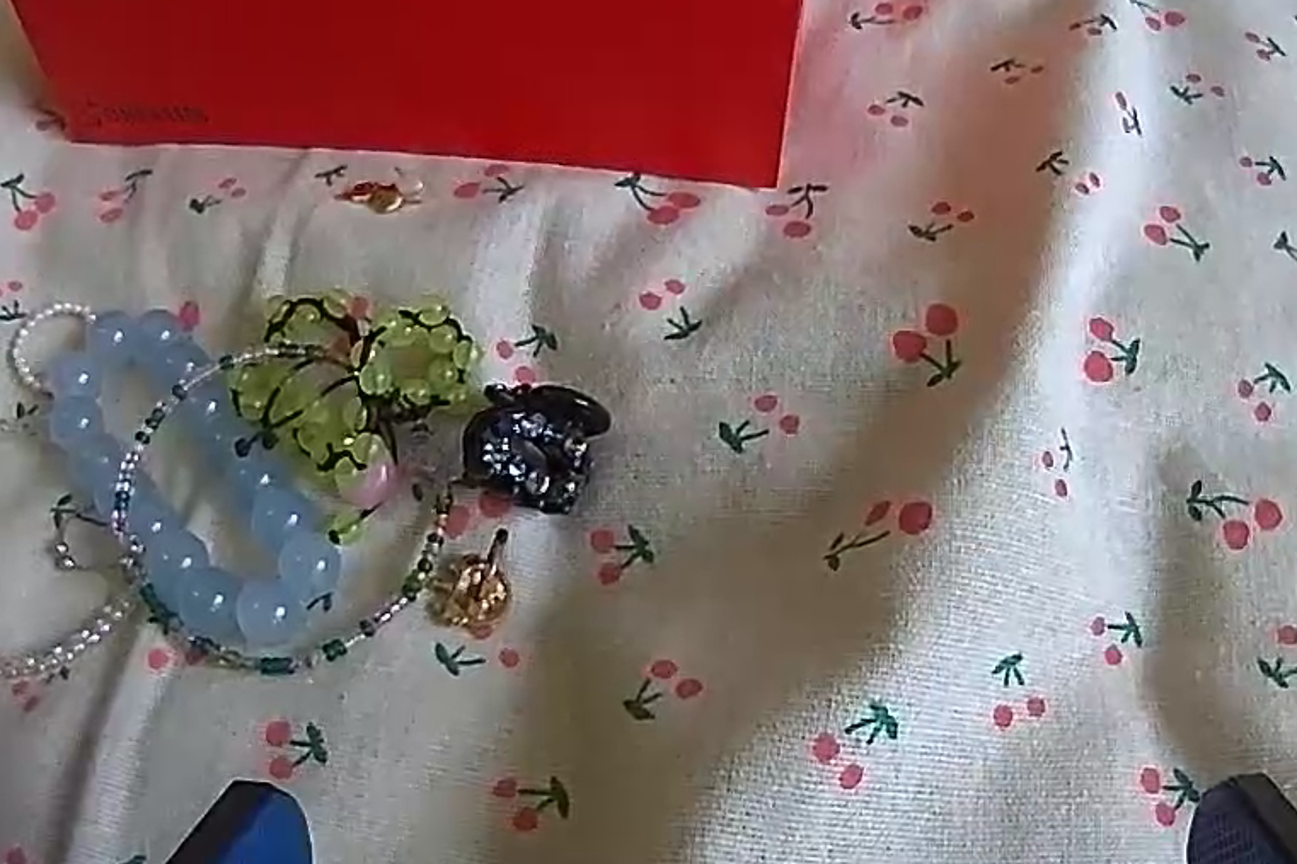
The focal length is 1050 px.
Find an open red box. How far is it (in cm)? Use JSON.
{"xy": [428, 36], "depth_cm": 18.4}
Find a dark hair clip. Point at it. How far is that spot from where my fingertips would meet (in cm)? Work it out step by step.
Where the fingertips would meet: pixel (763, 777), depth ~ 12.9 cm
Dark hair clip: pixel (534, 445), depth ~ 17.5 cm
Ahead = object depth - fingertip depth = 17.5 - 12.9 = 4.6 cm
Right of the fingertips ~ -3.8 cm
Down from the fingertips ~ -4.4 cm
Distance = sqrt(ahead**2 + right**2 + down**2) = sqrt(4.6**2 + (-3.8)**2 + (-4.4)**2) = 7.4 cm
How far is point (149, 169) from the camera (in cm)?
20.8
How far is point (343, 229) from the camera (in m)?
0.20
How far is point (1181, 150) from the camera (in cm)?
22.6
